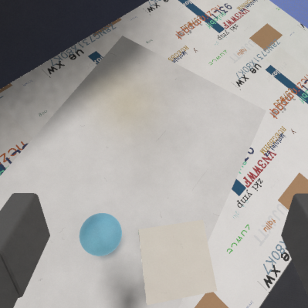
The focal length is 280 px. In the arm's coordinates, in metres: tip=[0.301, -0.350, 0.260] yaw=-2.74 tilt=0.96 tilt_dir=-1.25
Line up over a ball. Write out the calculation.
Ball: at (100, 234)
Going straight down, the gripper lands at: (138, 255)
Error right in the picture ≈ -0.051 m
Error up in the picture ≈ 0.023 m
Picture right, in the arm's axes = (cos(yaw), sin(yaw)) = (cos(-2.74), sin(-2.74)) = (-0.920, -0.391)
Picture up, in the arm's axes = (-sin(yaw), cos(yaw)) = (0.391, -0.920)
Move = error right × picture right + error up × picture up = -0.051 × (-0.920, -0.391) + 0.023 × (0.391, -0.920) = (0.056, -0.001) m
Goal = tip + move = (0.301, -0.350) + (0.056, -0.001) = (0.357, -0.351) m
Length of the move = √(0.056² + (-0.001)²) = 0.056 m
Lined up before the move (within 0.02 m)? 0.056 ≥ 0.02, so no
